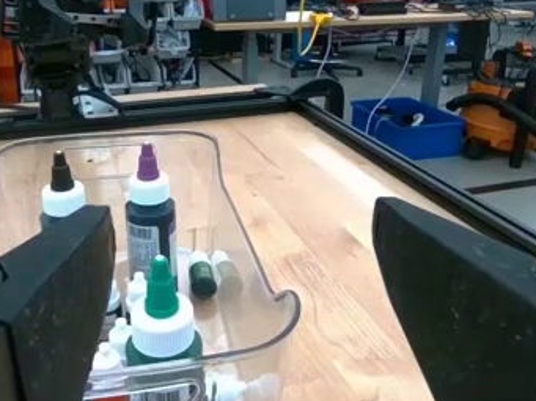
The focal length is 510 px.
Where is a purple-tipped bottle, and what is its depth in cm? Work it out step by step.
Pixel: (151, 219)
Edge pixels: (126, 215), (174, 214)
Size in the image = sqrt((174 - 126)**2 + (215 - 214)**2) = 48 px
Physical size ~ 2.7 cm
Distance from the camera = focal length * physical size / size in the image = 510 * 2.7 / 48 = 28.7 cm
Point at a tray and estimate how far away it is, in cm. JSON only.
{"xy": [245, 321], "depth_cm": 35.6}
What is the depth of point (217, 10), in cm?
227.9
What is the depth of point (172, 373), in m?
0.20
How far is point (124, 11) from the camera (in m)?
0.58
